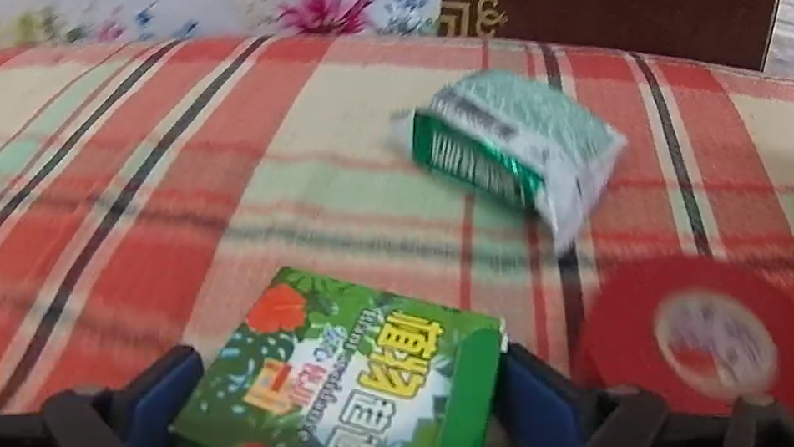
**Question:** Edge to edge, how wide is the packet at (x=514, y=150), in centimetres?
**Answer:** 6.5 centimetres

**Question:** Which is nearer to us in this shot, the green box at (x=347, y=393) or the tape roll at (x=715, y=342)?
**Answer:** the green box

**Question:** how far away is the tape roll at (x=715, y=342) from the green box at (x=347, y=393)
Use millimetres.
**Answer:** 95 millimetres

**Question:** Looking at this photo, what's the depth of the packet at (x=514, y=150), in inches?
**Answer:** 7.4 inches

